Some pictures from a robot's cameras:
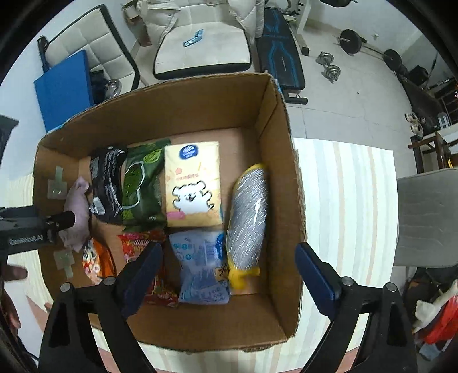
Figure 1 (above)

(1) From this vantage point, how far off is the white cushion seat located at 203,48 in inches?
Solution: ~21.2 inches.
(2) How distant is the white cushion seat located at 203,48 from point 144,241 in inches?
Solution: ~29.4 inches.
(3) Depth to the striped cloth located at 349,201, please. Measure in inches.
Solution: ~8.9 inches.
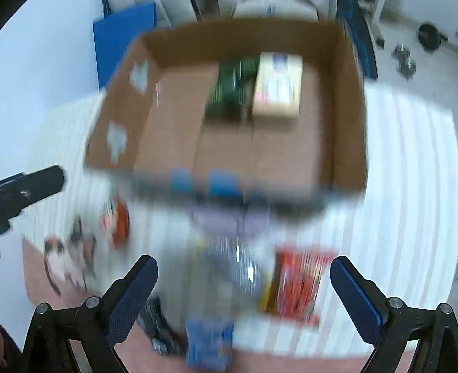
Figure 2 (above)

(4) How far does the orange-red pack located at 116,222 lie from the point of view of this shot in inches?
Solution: ~11.2 inches.
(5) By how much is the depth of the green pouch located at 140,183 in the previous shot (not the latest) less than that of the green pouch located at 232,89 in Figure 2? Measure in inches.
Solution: 3.1 inches.
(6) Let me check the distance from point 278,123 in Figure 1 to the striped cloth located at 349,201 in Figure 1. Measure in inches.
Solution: ~7.2 inches.
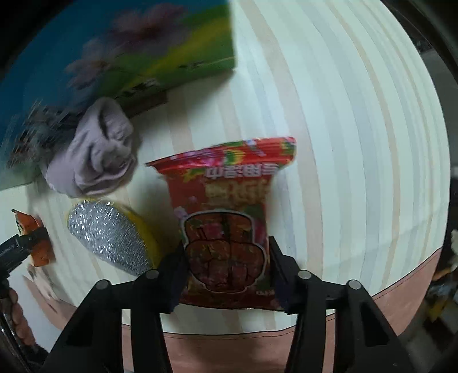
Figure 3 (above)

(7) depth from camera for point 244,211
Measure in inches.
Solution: ~3.1 inches.
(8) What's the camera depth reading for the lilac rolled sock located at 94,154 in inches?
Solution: ~3.3 inches.
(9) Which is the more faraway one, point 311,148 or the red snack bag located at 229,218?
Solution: Point 311,148.
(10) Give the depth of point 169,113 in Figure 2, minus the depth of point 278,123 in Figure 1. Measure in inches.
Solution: 7.3 inches.
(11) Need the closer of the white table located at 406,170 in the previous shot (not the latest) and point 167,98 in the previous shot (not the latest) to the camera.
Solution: The white table located at 406,170 in the previous shot (not the latest).
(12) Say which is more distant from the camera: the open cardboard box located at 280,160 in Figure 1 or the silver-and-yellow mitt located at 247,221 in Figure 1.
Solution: The silver-and-yellow mitt.
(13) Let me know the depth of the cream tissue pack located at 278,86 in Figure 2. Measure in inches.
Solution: ~9.3 inches.
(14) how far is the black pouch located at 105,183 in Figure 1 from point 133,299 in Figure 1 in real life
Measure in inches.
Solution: ~7.4 inches.
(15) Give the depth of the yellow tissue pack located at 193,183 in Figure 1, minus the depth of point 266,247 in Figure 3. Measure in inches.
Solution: 3.5 inches.
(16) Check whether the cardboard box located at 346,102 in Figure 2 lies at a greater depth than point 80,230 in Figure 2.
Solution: No.
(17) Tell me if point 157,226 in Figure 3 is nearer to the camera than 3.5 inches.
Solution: No.
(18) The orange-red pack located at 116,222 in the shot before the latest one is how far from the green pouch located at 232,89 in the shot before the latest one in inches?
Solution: ~9.9 inches.
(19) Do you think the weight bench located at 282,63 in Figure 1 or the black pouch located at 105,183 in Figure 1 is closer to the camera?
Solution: The black pouch.
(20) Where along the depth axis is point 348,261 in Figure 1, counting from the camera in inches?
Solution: ~8.7 inches.
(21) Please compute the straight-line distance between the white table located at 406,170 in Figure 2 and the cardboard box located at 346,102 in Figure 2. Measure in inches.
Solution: ~6.1 inches.
